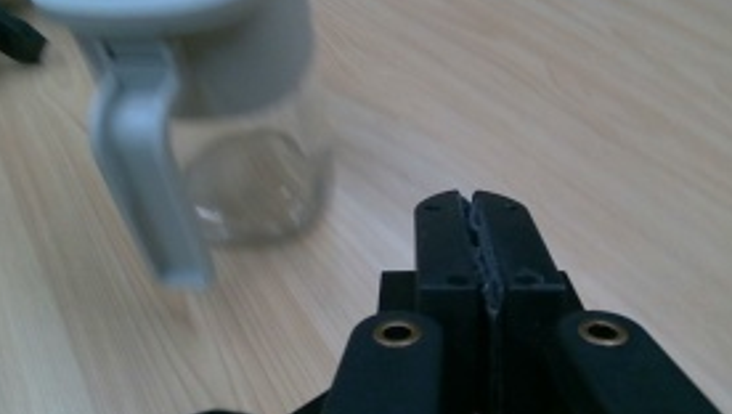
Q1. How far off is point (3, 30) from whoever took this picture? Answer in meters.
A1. 0.345 meters

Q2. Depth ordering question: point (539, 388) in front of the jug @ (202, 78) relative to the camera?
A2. yep

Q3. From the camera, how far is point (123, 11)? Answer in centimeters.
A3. 15.8 centimeters

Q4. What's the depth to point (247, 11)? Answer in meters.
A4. 0.169 meters

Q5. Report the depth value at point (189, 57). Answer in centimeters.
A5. 17.3 centimeters

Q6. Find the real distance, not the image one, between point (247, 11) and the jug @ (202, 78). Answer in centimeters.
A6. 2.5 centimeters

